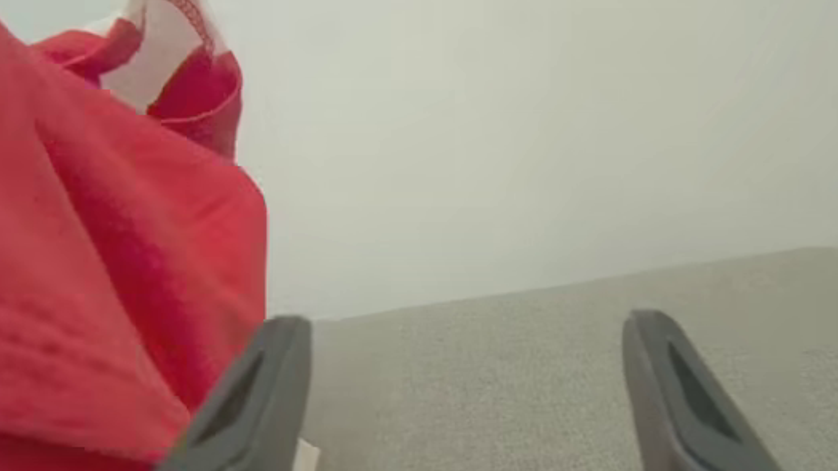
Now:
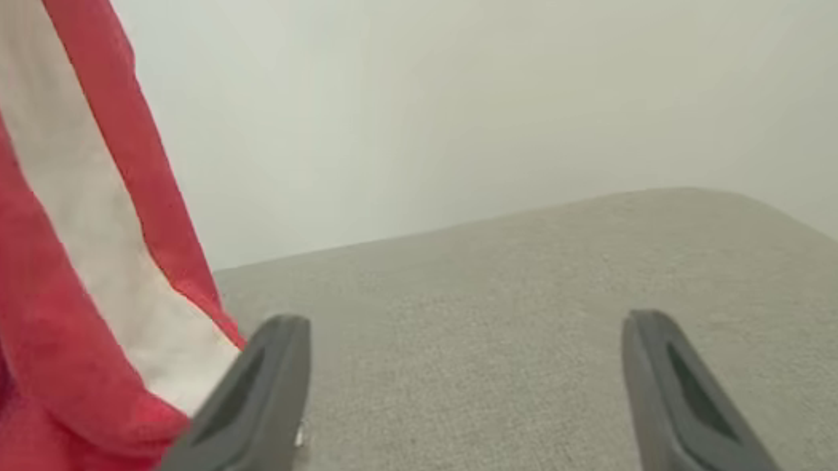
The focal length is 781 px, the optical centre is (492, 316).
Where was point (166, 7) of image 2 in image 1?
[300, 57]
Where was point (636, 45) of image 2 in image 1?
[779, 97]
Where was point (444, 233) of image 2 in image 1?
[576, 298]
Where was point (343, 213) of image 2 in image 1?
[464, 265]
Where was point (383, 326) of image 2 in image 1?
[519, 407]
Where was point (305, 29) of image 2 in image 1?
[436, 79]
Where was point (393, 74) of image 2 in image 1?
[522, 125]
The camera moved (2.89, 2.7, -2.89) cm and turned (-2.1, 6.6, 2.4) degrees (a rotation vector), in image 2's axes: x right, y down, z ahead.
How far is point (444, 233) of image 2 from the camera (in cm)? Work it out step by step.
Match in image 1: (576, 298)
Lens distortion: small
Corrected for the turn = (576, 298) rotated by (2.1, -6.6, -2.4) degrees = (484, 268)
Disparity in x = 484 − 444 = 40 px
Pixels from centre = 484 − 492 = -8 px
Depth = (focal length × move right − pixels from centre × move ahead) / disparity = (781 × 2.89 − (-8) × (-2.89)) / 40 = (2257.09 − 23.12) / 40 = 2233.97 / 40 = 55.8 cm
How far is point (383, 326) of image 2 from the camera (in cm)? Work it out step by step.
Match in image 1: (519, 407)
Lens distortion: small
Corrected for the turn = (519, 407) rotated by (2.1, -6.6, -2.4) degrees = (432, 379)
Disparity in y = 379 − 326 = 53 px
Pixels from centre = 379 − 316 = 63 px
Depth = (focal length × move down − pixels from centre × move ahead) / disparity = (781 × 2.7 − 63 × (-2.89)) / 53 = (2108.7 − (-182.07)) / 53 = 2290.77 / 53 = 43.2 cm
